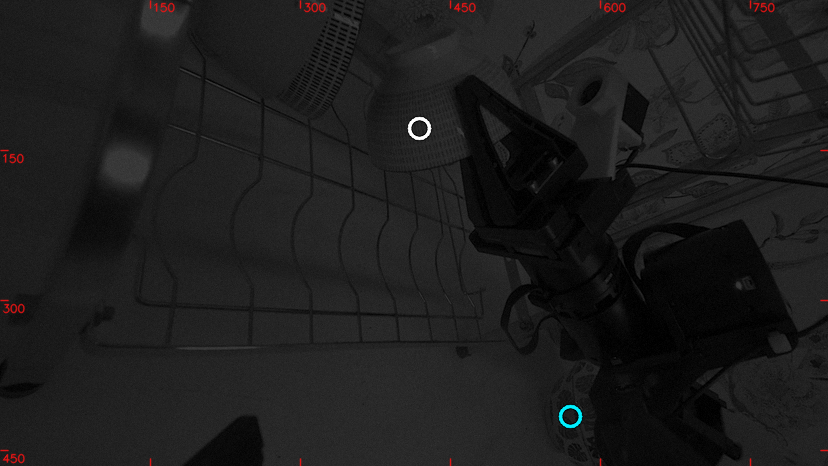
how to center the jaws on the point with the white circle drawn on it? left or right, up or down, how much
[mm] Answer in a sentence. Move 13 millimeters to the left and 33 millimeters up.
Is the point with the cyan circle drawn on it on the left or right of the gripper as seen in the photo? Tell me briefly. Right.
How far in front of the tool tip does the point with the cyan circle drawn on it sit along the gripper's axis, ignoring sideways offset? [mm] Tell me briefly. Roughly 224 millimeters.
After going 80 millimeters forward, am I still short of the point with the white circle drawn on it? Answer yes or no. yes
